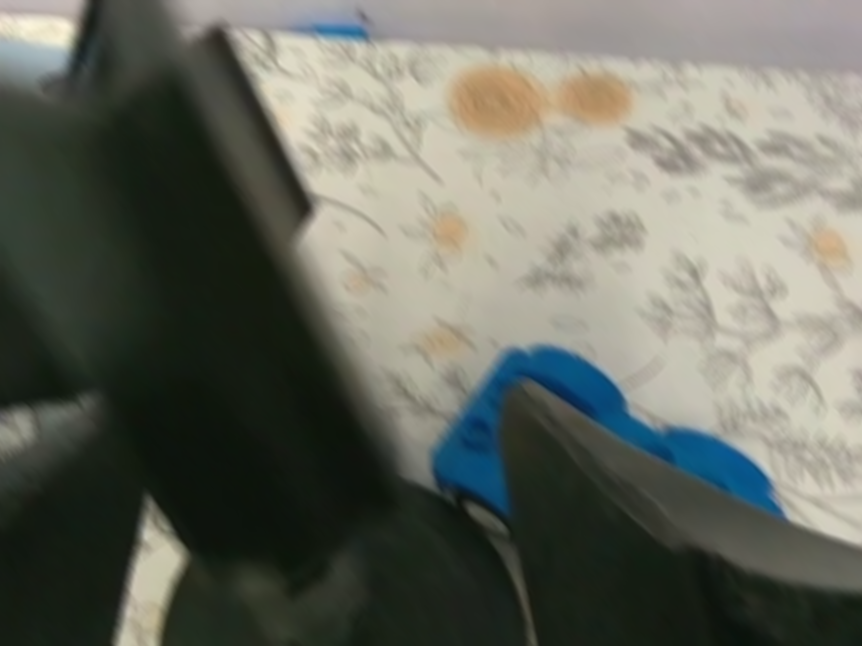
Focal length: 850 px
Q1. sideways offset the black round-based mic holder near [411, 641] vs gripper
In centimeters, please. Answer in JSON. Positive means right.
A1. {"right_cm": 2.4}

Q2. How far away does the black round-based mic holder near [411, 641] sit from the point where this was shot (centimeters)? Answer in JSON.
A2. {"value_cm": 24.0}

